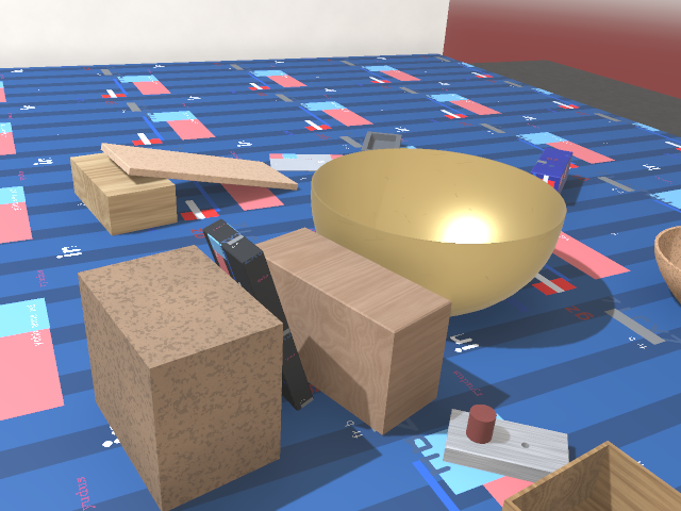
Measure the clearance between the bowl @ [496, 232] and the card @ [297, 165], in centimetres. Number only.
17

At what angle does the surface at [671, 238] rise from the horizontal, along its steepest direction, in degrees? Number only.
69

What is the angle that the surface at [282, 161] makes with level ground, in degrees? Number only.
0

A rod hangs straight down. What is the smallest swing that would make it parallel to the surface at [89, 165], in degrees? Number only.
90

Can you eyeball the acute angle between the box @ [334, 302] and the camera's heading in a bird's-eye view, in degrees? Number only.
46

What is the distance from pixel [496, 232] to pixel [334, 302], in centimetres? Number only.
23

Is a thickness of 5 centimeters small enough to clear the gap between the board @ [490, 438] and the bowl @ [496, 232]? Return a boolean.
True

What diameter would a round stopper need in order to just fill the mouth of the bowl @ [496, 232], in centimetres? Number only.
18

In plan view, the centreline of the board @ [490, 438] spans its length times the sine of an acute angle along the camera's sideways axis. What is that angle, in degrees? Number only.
77

